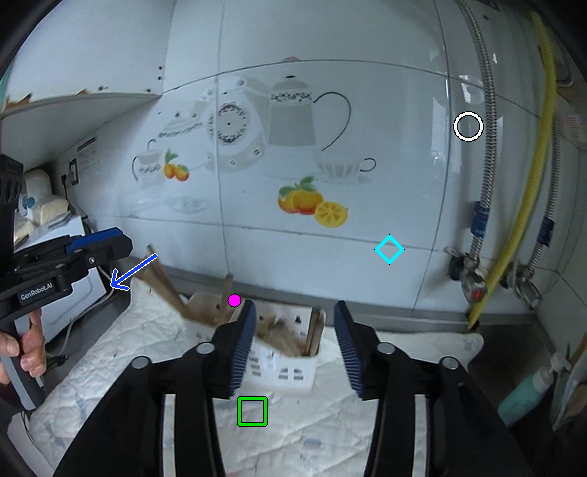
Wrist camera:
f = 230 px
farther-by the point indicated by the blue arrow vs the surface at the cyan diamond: 21.9 cm
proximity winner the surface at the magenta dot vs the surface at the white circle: The surface at the white circle
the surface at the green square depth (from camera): 27.5 cm
